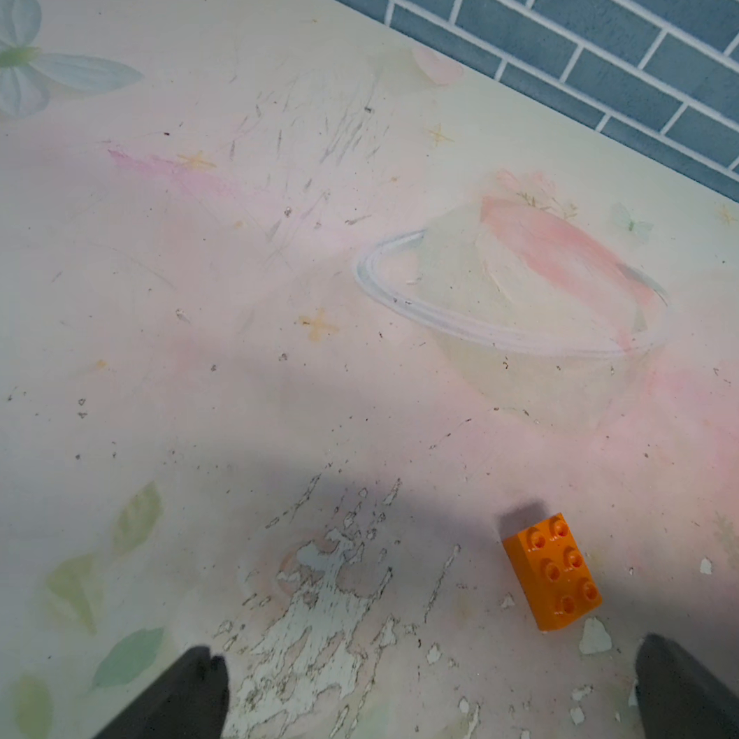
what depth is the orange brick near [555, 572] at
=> about 24.4 cm
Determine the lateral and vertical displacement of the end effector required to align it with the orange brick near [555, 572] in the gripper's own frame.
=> 6.5 cm to the right, 10.4 cm down
